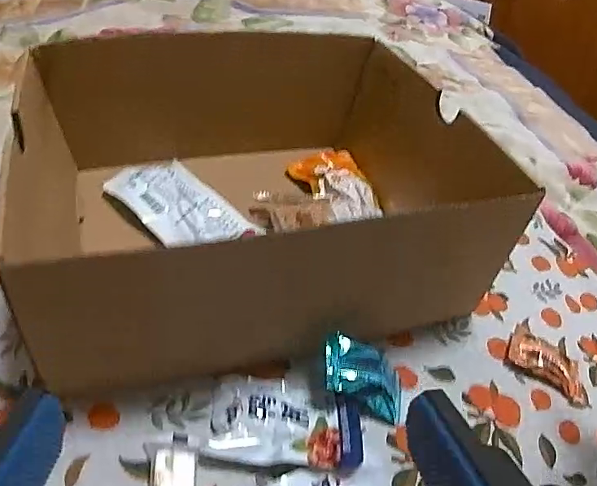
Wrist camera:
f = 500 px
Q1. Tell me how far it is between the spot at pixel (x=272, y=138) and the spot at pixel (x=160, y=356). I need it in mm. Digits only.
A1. 273

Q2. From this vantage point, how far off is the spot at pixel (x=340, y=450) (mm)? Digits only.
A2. 255

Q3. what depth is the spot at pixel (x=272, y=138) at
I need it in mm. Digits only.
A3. 472

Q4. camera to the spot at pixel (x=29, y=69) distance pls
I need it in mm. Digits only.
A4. 311

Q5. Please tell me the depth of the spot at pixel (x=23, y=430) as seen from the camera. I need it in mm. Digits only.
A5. 87

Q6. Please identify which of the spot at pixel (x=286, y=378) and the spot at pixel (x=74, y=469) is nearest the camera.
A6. spot at pixel (x=74, y=469)

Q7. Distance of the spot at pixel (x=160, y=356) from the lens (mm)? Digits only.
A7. 257

